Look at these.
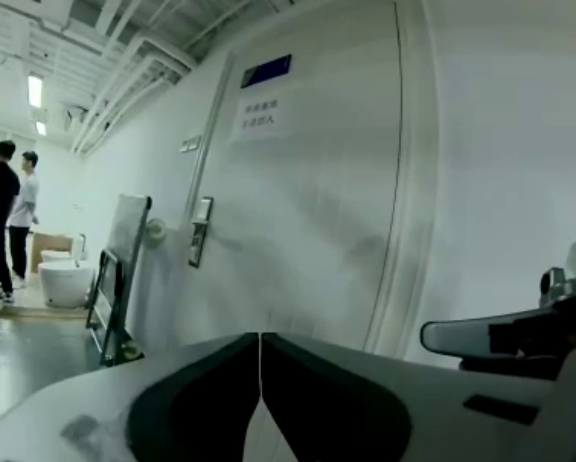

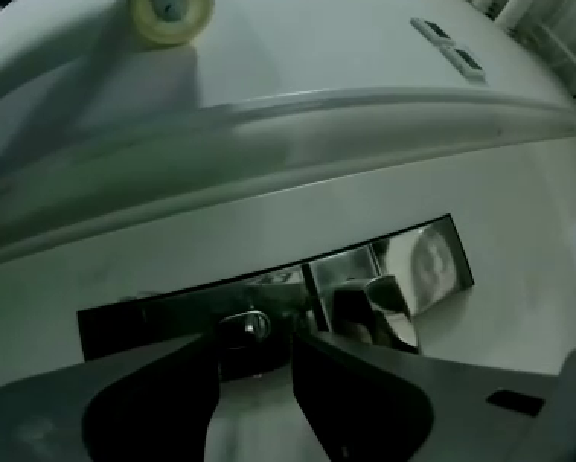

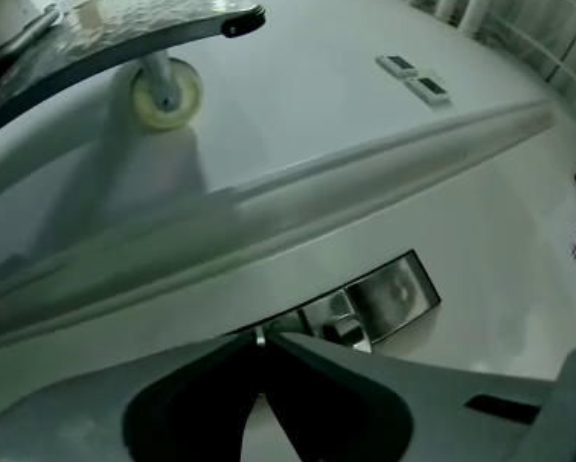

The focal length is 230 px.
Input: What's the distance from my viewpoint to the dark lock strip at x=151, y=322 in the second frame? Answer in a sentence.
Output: The camera sees the dark lock strip at x=151, y=322 in the second frame at a depth of 5.1 in.
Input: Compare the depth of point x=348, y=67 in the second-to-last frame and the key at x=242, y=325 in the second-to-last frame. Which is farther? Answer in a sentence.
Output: Depth comparison of point x=348, y=67 in the second-to-last frame and the key at x=242, y=325 in the second-to-last frame: the farther is point x=348, y=67 in the second-to-last frame.
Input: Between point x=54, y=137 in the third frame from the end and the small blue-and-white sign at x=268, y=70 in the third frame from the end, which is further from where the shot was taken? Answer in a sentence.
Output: Between the small blue-and-white sign at x=268, y=70 in the third frame from the end and point x=54, y=137 in the third frame from the end, the greater distance from the camera belongs to point x=54, y=137 in the third frame from the end.
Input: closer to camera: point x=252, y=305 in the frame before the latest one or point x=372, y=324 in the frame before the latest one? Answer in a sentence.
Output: Measured from the camera, the closer of point x=252, y=305 in the frame before the latest one and point x=372, y=324 in the frame before the latest one is point x=372, y=324 in the frame before the latest one.
